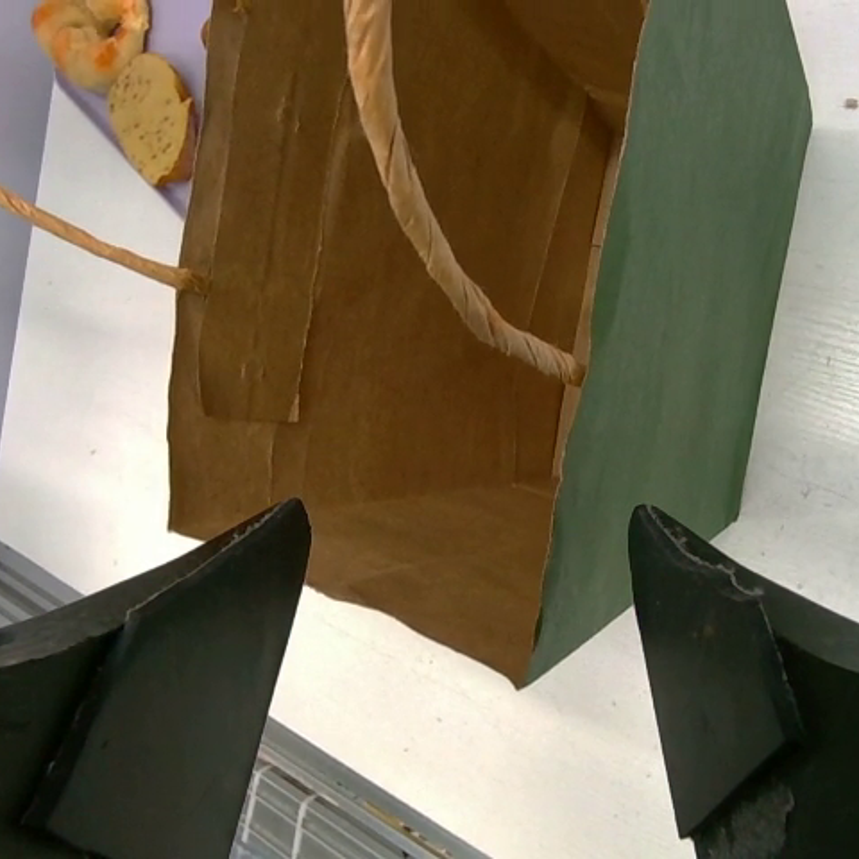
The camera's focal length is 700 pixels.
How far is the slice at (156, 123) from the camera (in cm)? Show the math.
Actual span: about 11.0 cm
Edge pixels: (127, 64), (185, 180)
Apparent span = sqrt((185 - 127)^2 + (180 - 64)^2) = 130 px
Distance = focal length * actual span / apparent span = 700 * 11.0 / 130 = 59.2 cm
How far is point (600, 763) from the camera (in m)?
0.417
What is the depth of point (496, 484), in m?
0.352
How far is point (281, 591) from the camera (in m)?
0.133
